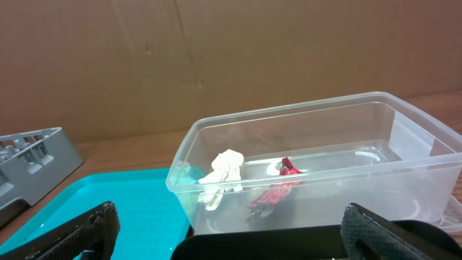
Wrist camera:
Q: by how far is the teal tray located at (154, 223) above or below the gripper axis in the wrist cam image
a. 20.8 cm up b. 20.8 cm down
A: b
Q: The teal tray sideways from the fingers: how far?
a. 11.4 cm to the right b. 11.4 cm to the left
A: b
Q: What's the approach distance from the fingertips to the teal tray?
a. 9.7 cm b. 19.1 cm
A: b
